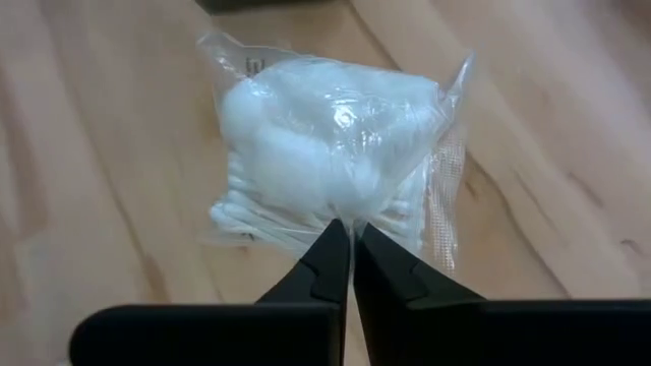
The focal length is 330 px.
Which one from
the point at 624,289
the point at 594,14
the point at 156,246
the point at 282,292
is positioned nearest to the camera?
the point at 282,292

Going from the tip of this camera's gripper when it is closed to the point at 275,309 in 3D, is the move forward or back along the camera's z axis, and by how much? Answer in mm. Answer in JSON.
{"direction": "back", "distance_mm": 74}

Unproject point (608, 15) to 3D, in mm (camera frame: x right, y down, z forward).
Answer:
(158, -92, 182)

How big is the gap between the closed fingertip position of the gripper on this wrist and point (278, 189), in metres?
0.049

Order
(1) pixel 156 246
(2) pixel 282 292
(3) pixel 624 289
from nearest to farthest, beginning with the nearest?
(2) pixel 282 292 < (3) pixel 624 289 < (1) pixel 156 246

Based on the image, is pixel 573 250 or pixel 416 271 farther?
pixel 573 250

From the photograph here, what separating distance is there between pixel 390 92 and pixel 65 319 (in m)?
0.269

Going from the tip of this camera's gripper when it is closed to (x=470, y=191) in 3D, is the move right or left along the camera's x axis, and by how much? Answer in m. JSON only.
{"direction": "right", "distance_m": 0.072}

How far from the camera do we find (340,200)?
0.137 meters

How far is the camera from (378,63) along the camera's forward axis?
209mm

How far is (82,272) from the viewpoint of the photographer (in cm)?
23.7

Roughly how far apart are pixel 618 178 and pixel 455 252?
0.091 m

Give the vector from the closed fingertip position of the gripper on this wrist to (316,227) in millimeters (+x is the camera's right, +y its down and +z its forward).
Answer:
(-13, 1, 30)

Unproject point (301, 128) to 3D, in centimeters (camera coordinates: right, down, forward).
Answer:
(-1.0, -2.4, 14.8)

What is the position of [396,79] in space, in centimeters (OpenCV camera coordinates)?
(3.6, -5.1, 16.4)

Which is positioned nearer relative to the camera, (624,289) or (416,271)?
(416,271)

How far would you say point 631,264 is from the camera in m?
0.163

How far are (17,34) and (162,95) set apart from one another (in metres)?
0.169

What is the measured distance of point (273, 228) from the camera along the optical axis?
0.479 ft

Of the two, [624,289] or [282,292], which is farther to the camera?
[624,289]

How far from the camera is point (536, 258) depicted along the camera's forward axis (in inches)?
6.80

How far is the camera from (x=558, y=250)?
17.1 cm

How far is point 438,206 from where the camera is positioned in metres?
0.188

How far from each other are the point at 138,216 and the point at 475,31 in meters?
0.252

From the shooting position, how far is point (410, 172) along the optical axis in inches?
5.97

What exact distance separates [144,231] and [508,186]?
0.233 metres

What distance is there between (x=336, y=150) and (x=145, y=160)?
16.5 cm
